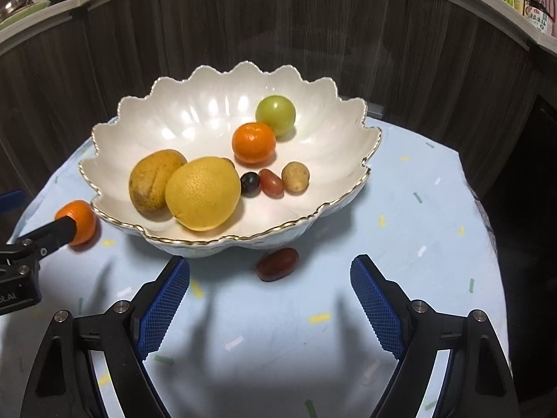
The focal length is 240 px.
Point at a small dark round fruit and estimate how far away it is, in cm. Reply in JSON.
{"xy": [250, 180], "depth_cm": 20.9}
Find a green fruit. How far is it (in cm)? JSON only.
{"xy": [276, 111], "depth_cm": 25.0}
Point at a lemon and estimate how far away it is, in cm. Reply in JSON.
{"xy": [203, 190], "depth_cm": 15.6}
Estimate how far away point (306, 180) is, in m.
0.209
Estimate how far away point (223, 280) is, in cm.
16.6
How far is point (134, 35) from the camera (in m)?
0.499
